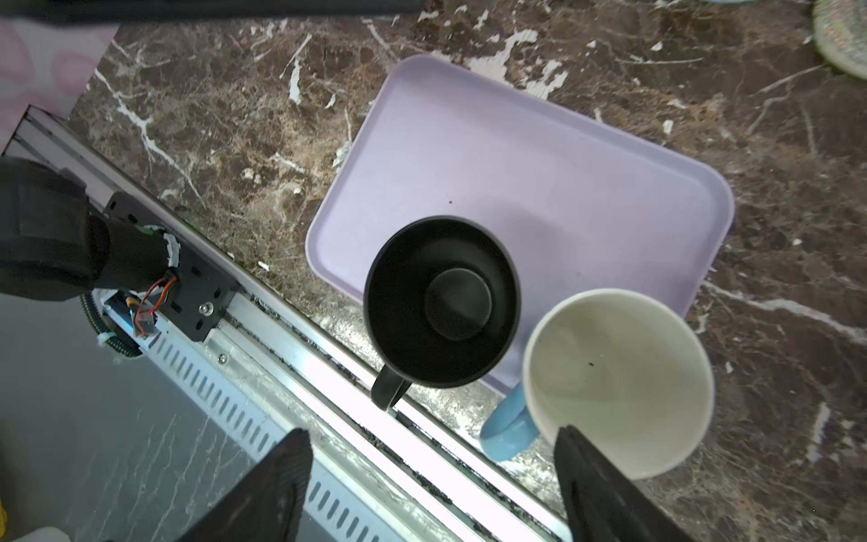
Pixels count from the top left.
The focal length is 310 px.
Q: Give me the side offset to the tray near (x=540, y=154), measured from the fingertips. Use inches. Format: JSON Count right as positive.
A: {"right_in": 3.9}
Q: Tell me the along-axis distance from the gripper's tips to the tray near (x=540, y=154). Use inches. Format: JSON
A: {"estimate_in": 8.6}
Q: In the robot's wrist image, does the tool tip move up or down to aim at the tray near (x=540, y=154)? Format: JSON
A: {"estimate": "up"}
